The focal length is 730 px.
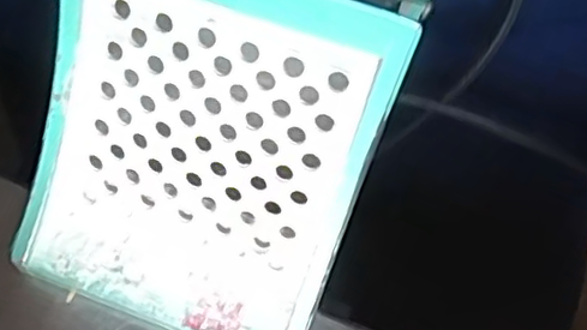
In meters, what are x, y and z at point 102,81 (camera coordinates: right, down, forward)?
(-0.044, -0.019, 0.166)

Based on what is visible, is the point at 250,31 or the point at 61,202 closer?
the point at 250,31

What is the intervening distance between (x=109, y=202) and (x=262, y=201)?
1.55 inches

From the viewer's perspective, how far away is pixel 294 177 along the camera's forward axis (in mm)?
167

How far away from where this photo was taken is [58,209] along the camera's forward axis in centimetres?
18.2

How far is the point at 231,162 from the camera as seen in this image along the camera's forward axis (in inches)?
6.64

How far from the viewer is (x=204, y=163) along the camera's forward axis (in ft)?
0.56

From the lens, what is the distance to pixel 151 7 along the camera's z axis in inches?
6.12

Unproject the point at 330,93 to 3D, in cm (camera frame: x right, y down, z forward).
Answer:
(0.8, -1.5, 15.6)

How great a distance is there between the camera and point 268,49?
155 mm

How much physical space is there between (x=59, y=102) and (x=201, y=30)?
39mm

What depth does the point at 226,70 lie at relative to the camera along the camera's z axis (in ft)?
0.52

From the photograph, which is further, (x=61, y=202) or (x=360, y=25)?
(x=61, y=202)

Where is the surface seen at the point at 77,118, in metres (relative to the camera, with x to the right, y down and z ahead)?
(-0.052, -0.011, 0.171)

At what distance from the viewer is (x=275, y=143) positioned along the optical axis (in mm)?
164

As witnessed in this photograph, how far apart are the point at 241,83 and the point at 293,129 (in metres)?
0.01

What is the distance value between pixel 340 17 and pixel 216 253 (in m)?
0.07

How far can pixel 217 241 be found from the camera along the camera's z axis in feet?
0.59

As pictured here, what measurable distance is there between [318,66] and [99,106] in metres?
0.05

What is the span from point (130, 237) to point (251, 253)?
0.099 feet
